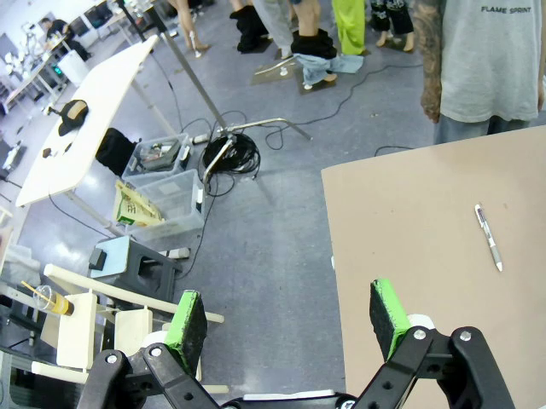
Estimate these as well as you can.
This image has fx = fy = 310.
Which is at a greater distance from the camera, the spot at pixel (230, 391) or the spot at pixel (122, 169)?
the spot at pixel (122, 169)
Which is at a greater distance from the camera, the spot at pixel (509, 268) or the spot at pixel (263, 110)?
the spot at pixel (263, 110)
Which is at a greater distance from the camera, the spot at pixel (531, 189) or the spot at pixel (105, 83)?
the spot at pixel (105, 83)
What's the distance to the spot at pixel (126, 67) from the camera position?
153 cm
